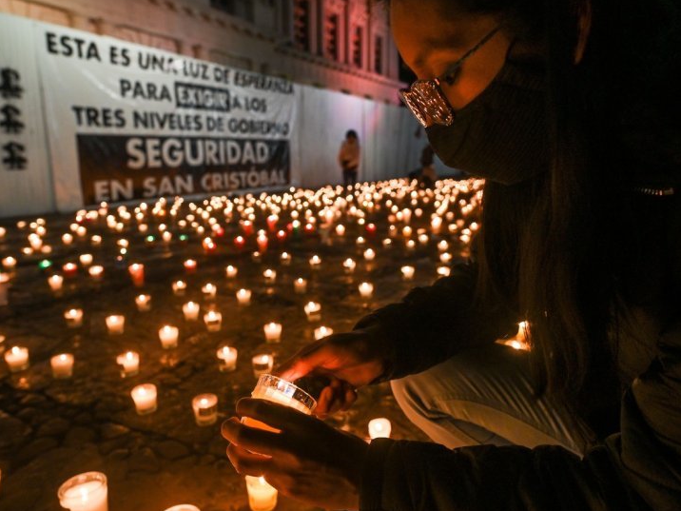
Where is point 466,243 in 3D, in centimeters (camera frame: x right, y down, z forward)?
(184, -18, 712)

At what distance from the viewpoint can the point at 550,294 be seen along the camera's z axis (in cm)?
116

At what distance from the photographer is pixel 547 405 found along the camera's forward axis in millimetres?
1686

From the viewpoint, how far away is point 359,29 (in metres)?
25.3

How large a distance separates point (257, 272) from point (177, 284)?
1.00 metres

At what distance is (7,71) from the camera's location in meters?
9.04

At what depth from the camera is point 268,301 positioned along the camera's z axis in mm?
4436

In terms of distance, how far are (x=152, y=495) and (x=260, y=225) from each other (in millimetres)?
6918

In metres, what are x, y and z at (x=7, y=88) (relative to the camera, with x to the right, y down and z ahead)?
(-6.13, -3.06, 9.08)

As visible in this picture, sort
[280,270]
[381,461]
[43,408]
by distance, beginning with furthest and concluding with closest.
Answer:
1. [280,270]
2. [43,408]
3. [381,461]

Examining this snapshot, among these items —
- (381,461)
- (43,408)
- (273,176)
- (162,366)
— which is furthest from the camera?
(273,176)

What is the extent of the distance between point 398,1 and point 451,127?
347mm

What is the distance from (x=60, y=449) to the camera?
230cm

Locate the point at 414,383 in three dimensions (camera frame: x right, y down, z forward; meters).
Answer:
(0.31, 0.53, 2.04)

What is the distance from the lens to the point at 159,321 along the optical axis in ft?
12.9

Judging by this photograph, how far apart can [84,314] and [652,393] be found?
415 cm

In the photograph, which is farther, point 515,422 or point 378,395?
point 378,395

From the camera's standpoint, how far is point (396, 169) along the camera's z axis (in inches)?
956

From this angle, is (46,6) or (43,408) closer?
(43,408)

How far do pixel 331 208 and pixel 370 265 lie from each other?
4.37 meters

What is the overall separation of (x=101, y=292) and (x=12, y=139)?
21.4 feet

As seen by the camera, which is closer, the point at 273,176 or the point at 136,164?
the point at 136,164

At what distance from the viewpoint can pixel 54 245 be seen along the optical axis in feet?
22.2
